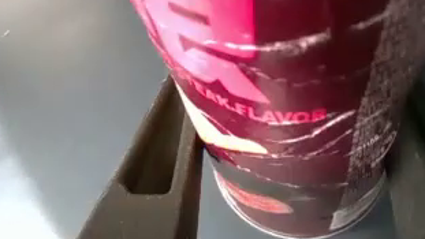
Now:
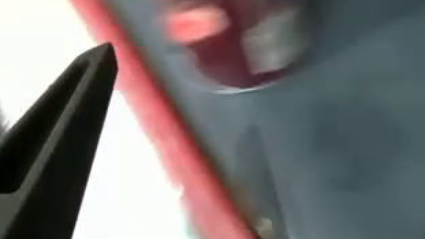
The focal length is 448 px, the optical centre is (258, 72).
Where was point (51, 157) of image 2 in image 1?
on the gripper
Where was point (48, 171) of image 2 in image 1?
on the gripper
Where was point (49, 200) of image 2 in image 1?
on the gripper
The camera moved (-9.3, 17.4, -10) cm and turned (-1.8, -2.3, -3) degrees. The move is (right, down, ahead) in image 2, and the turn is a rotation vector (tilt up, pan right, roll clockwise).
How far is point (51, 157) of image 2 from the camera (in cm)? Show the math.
Match in image 1: it moves with the camera, so can't triangulate
Estimated depth: about 8.3 cm
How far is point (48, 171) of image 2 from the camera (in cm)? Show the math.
Match in image 1: it moves with the camera, so can't triangulate
Estimated depth: about 8.2 cm
